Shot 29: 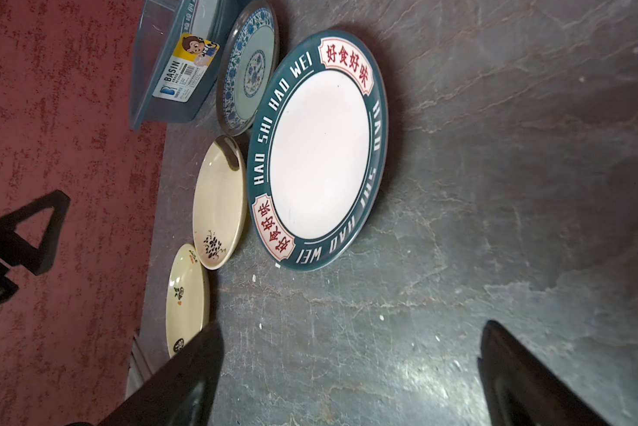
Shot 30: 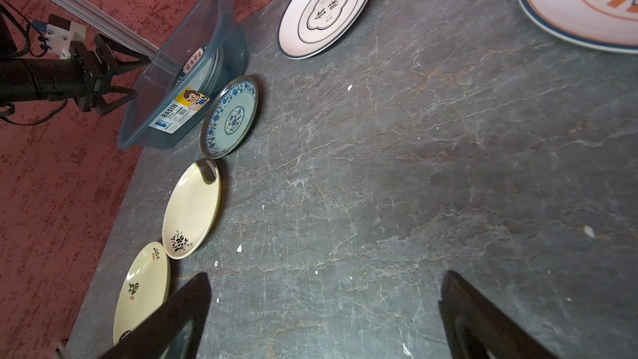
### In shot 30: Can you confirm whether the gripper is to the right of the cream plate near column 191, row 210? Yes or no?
Yes

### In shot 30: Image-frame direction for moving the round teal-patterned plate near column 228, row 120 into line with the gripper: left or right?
Right

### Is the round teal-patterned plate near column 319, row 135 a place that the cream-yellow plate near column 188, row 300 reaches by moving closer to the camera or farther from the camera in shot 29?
Closer

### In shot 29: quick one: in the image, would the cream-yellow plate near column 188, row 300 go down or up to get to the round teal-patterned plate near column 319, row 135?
Up

